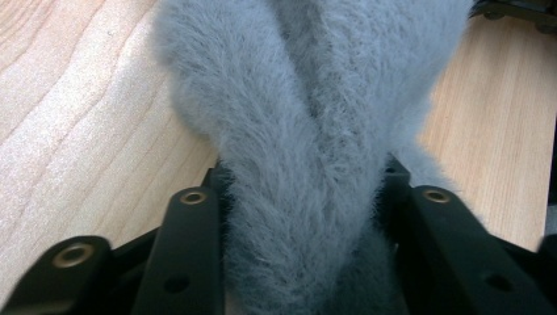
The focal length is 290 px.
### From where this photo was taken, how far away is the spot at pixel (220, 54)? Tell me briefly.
8.7 centimeters.

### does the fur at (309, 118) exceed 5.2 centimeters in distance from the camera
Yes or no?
Yes.

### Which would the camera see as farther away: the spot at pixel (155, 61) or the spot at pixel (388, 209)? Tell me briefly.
The spot at pixel (155, 61) is further away.

